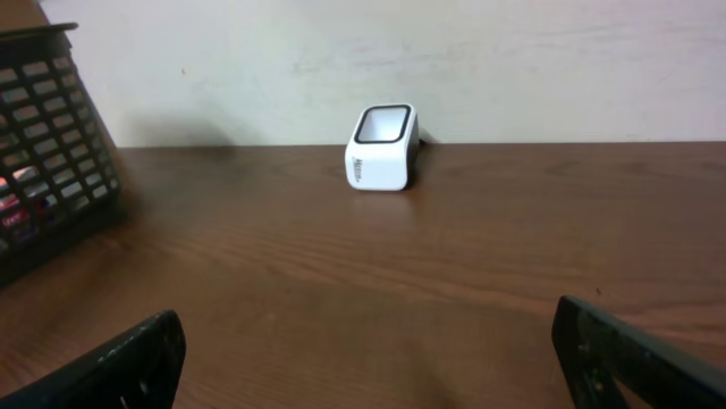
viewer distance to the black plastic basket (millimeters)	503
